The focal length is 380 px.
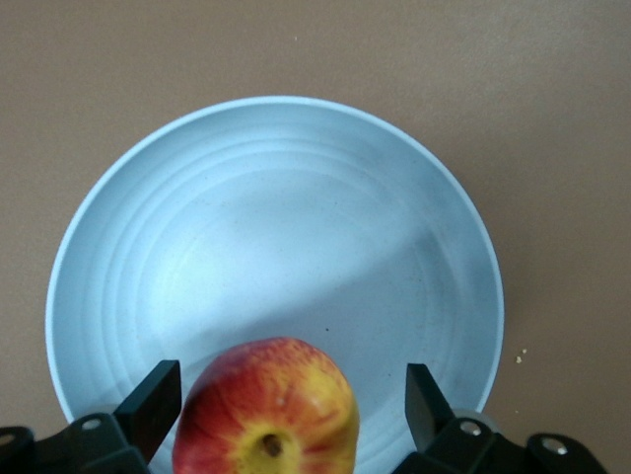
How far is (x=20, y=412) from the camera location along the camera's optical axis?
0.186 m

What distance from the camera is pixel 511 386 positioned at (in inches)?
8.20

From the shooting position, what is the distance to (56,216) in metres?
0.180

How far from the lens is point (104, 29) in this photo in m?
0.176

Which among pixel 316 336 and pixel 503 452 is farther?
pixel 316 336

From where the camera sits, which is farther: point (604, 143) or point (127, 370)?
point (604, 143)

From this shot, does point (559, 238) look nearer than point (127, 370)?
No

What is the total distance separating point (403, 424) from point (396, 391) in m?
0.016

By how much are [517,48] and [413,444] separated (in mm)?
206

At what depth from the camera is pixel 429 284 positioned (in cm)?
19.0

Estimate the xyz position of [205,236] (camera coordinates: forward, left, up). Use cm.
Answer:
(18.2, 5.4, 0.2)

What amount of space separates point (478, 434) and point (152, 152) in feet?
0.510

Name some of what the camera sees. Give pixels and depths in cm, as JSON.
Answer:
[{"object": "apple", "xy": [266, 407], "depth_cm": 13.4}]

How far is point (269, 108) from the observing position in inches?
6.39

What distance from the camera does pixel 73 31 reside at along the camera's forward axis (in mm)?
175

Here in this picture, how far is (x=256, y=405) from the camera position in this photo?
134 mm

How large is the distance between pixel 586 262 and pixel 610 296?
25 mm

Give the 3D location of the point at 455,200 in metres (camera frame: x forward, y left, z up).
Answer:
(0.172, -0.061, 0.018)
